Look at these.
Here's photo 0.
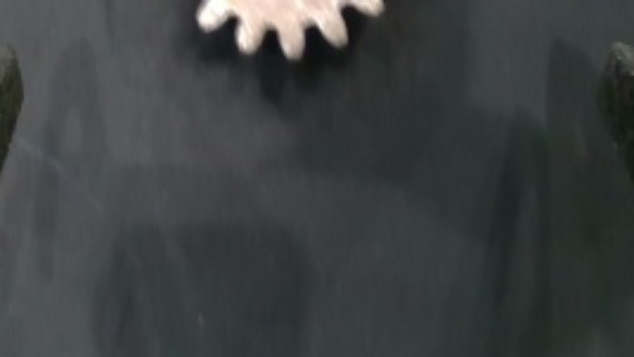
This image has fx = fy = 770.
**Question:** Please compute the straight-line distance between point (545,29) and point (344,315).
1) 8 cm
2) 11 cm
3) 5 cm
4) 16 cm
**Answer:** 1

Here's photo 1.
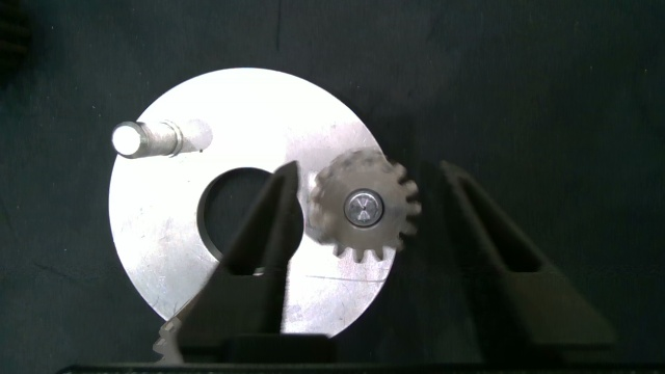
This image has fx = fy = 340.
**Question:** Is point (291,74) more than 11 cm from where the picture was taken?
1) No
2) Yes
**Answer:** 2

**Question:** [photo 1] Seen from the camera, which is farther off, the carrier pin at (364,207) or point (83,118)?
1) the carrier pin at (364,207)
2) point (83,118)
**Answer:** 2

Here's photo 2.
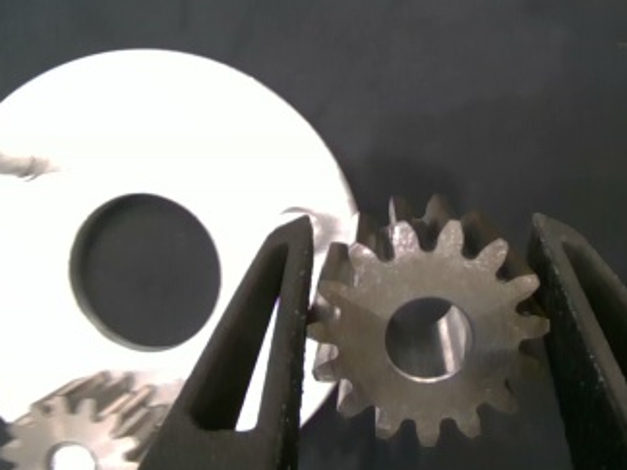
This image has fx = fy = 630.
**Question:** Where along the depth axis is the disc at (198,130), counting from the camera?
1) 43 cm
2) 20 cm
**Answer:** 2

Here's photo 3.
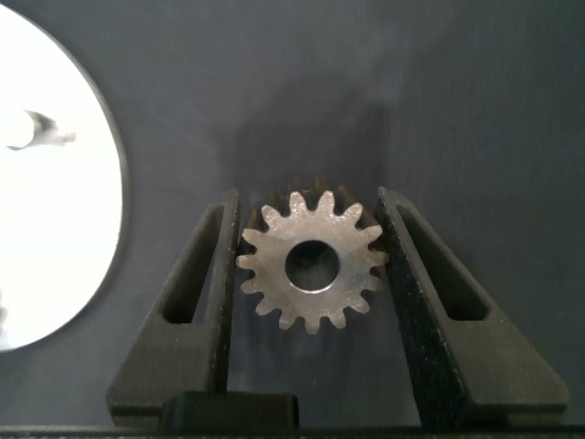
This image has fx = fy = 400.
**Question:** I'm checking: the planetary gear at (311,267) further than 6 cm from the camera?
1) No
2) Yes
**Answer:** 2

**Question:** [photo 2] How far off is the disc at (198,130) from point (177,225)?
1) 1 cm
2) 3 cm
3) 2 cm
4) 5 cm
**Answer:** 2

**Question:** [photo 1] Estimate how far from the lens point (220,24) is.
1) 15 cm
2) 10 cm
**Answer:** 1

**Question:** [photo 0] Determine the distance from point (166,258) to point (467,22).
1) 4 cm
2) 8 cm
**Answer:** 2

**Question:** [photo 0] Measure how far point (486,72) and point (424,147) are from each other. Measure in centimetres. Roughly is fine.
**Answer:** 2 cm

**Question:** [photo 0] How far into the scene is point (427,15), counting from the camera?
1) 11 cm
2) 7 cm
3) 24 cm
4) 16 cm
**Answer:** 4

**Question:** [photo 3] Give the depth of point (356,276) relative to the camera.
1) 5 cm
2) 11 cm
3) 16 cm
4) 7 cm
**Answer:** 2

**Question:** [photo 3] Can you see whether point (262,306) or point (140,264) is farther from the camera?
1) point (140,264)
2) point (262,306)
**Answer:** 1

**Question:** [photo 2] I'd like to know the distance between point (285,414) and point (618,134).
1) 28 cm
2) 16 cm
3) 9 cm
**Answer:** 2

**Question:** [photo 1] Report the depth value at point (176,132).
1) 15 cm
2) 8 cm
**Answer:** 1

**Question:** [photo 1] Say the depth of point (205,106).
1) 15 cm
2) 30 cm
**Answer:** 1

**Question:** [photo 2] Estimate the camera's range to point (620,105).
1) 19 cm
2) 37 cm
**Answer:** 1

